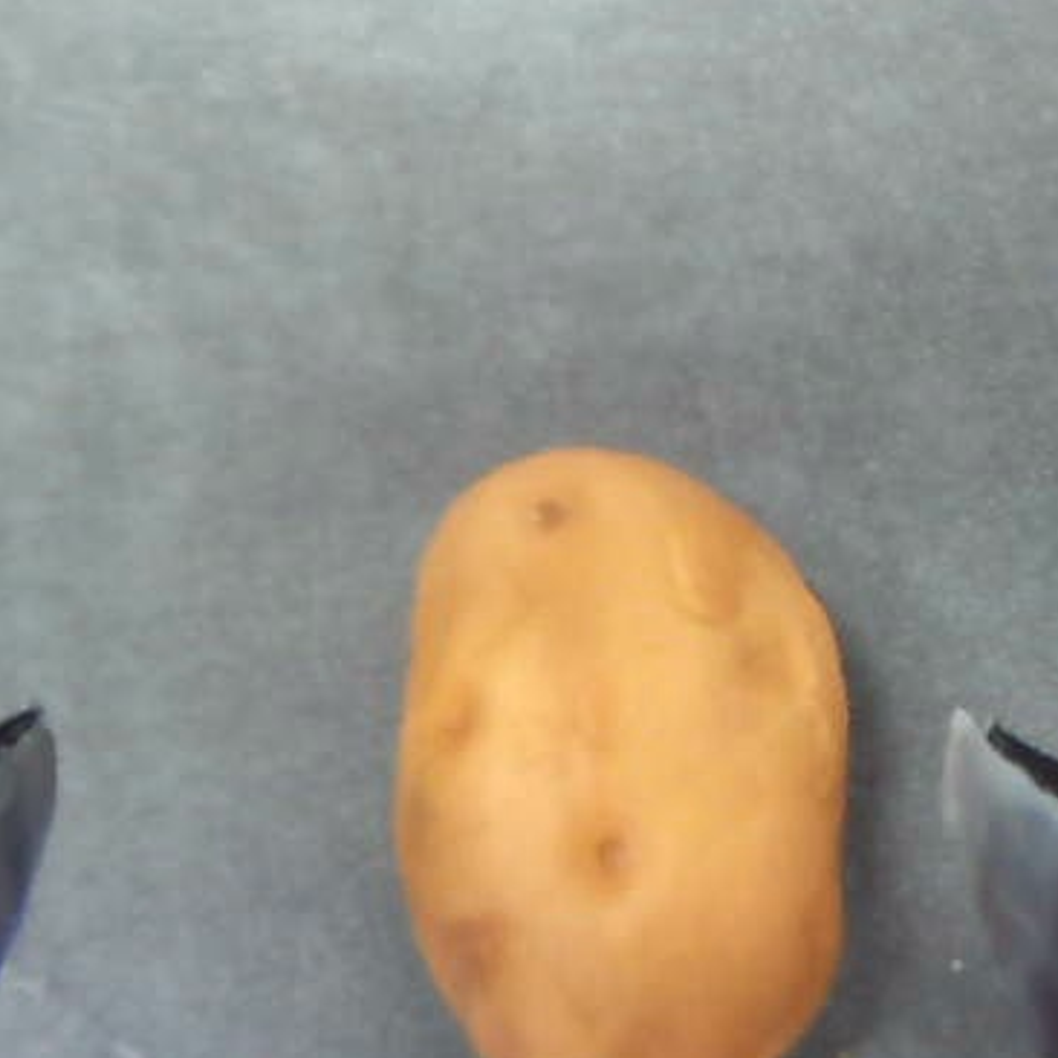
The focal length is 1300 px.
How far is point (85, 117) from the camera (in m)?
0.258
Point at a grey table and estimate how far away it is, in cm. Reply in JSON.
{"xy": [449, 151], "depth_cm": 25.2}
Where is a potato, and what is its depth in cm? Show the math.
Pixel: (620, 773)
Edge pixels: (398, 776), (846, 792)
Size in pixels = √((846 - 398)² + (792 - 776)²) = 448 px
Real size ≈ 5.7 cm
Distance from the camera = focal length · real size / size in pixels = 1300 · 5.7 / 448 = 16.5 cm
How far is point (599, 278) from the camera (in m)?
0.241
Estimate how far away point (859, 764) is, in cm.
20.8
